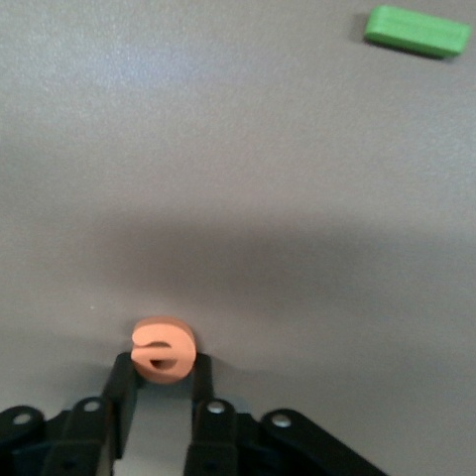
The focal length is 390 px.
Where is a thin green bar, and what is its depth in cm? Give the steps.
Location: (416, 32)
Endpoints: (368, 21), (465, 43)
Apparent size = sqrt((465 - 368)^2 + (43 - 21)^2) = 99 px
Real size ≈ 3.1 cm
Distance from the camera = focal length * real size / apparent size = 390 * 3.1 / 99 = 12.2 cm
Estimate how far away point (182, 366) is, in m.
0.15
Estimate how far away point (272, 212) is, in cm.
14.4
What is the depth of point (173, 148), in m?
0.14
